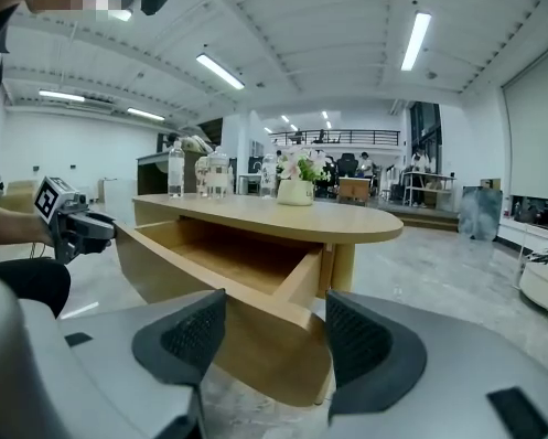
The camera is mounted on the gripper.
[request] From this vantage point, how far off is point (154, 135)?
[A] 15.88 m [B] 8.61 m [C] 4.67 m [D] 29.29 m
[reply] C
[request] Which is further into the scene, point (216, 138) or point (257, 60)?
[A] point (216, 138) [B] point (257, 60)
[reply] A
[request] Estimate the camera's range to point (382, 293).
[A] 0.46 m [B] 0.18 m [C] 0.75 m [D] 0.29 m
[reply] C
